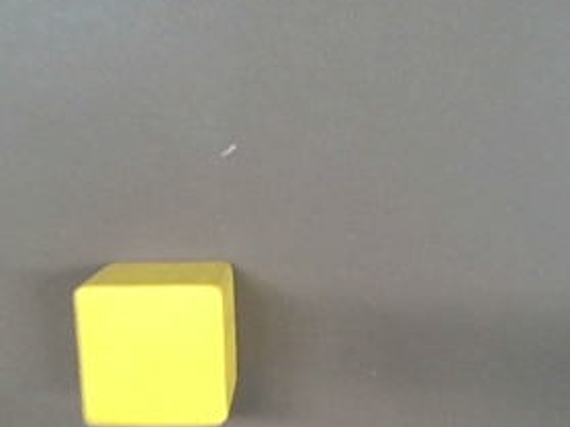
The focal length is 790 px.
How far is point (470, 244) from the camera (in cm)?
29.7
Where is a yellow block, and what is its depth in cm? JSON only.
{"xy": [154, 321], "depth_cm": 25.8}
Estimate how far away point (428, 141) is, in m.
0.290
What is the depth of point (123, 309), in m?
0.258
